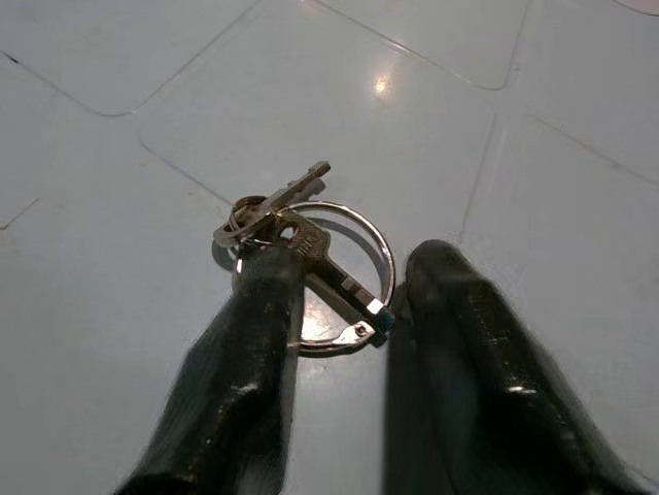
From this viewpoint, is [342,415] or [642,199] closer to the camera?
[342,415]

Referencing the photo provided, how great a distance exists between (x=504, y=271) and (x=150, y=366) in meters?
0.096

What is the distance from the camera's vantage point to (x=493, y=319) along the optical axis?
69 millimetres

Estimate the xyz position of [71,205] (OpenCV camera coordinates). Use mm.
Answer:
(-67, -9, 110)

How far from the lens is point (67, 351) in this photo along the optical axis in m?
0.091

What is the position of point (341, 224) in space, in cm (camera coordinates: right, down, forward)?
(0.5, -0.4, 11.9)

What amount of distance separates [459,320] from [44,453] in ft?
0.270

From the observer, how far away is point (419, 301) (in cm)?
10.0

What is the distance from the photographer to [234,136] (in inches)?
5.18

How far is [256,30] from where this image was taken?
0.163m

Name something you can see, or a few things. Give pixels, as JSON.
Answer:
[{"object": "ring", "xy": [344, 209]}]

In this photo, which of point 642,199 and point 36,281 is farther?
point 642,199

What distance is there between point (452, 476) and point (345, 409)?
25 millimetres

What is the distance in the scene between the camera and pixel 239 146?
129 millimetres

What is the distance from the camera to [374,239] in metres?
0.114

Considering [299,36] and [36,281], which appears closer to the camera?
[36,281]

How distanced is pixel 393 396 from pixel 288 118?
0.093 m

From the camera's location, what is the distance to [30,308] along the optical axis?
0.310 feet
